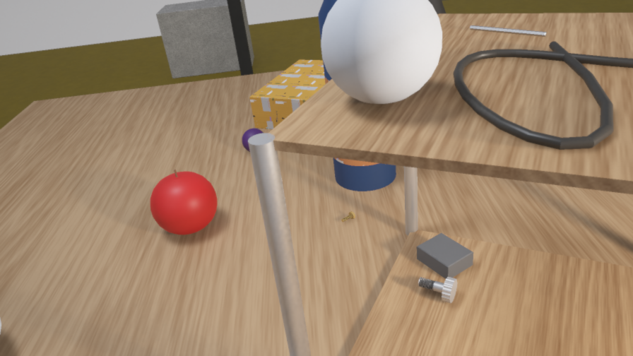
(1) Pick the farther one: the block at [444, 256] or the ball at [381, 47].
Solution: The block.
(2) Pick the farther one: the point at [569, 281] or the point at [484, 174].
Solution: The point at [569, 281].
(3) Pick the farther one: the point at [376, 347] or the point at [309, 73].
Solution: The point at [309, 73].
(4) Pick the farther one: the point at [542, 101] or the point at [631, 251].
Solution: The point at [631, 251].
